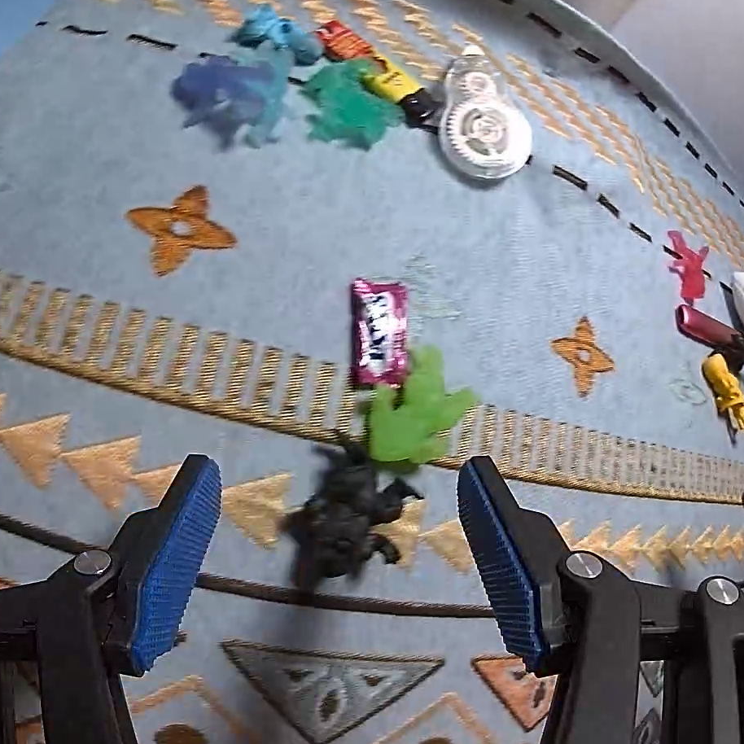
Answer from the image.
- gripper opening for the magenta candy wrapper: 2 centimeters
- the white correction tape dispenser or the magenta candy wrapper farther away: the white correction tape dispenser
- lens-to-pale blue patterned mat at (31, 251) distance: 17 centimeters
